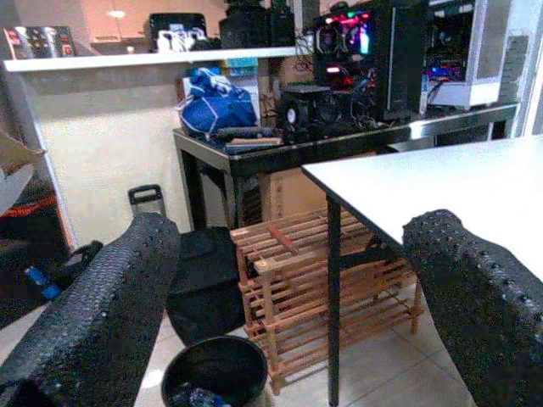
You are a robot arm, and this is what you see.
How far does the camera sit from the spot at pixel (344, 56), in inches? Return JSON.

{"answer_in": 51.7}

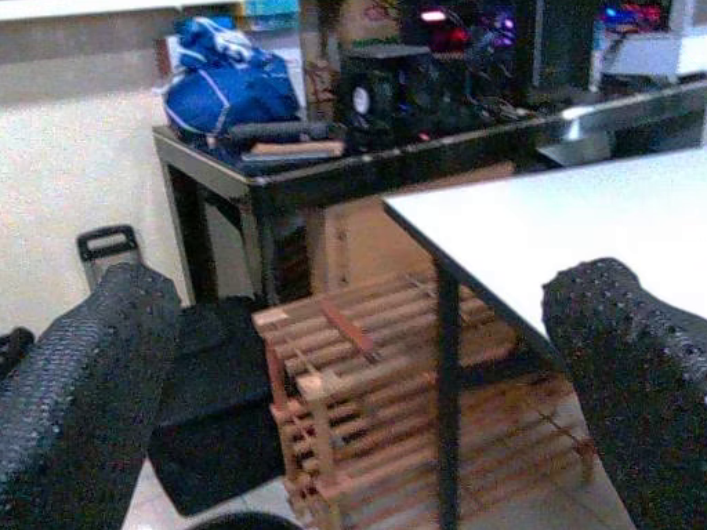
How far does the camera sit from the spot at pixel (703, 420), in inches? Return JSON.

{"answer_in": 2.7}

